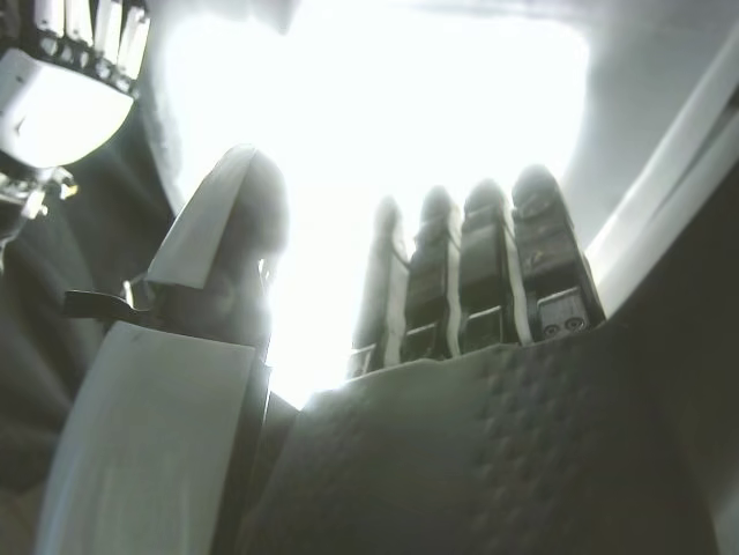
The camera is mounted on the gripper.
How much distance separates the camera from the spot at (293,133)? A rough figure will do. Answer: Somewhere near 43 cm.
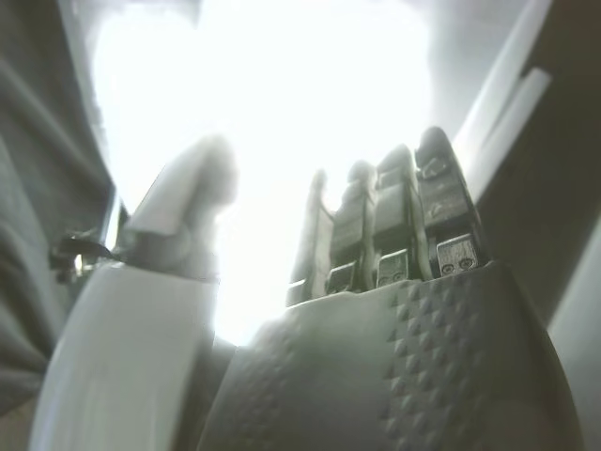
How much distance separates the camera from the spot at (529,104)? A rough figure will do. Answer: Somewhere near 29 cm.
